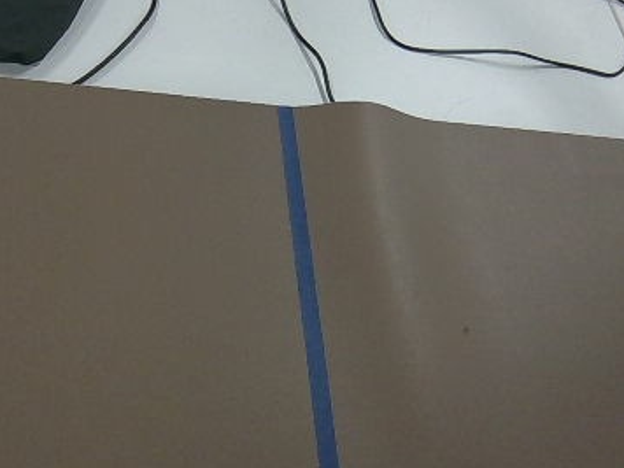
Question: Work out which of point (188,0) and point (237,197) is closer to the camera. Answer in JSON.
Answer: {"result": "point (237,197)"}

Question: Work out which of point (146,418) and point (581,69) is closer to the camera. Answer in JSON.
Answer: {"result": "point (146,418)"}

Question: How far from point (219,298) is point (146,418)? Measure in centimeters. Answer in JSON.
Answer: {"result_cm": 7.6}

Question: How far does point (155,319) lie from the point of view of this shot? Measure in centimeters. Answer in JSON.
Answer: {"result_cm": 41.3}

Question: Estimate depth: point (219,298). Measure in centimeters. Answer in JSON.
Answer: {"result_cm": 43.0}

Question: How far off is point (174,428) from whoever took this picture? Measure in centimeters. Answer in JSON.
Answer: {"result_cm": 38.7}

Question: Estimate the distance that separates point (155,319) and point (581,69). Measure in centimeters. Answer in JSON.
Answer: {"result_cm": 55.4}

